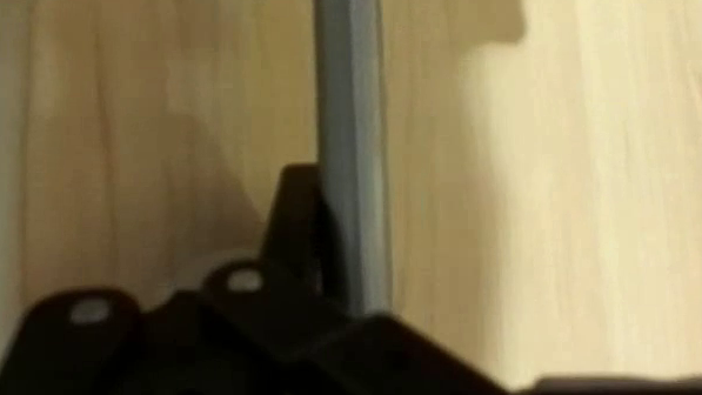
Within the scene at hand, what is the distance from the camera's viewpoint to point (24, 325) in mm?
108

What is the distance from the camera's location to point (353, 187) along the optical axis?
0.446ft

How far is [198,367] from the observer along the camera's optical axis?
11.6 cm

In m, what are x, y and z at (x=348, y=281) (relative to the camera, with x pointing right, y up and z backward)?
(0.000, -0.013, -0.134)

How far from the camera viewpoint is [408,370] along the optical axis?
9.1 centimetres

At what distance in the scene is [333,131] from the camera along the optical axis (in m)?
0.138

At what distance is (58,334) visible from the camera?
106 mm

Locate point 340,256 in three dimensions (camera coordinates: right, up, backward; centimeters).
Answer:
(-0.1, -0.9, -13.5)

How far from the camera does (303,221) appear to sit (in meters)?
0.134

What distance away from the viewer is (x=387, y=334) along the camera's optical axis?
0.097 meters

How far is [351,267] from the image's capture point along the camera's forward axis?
13.4 centimetres
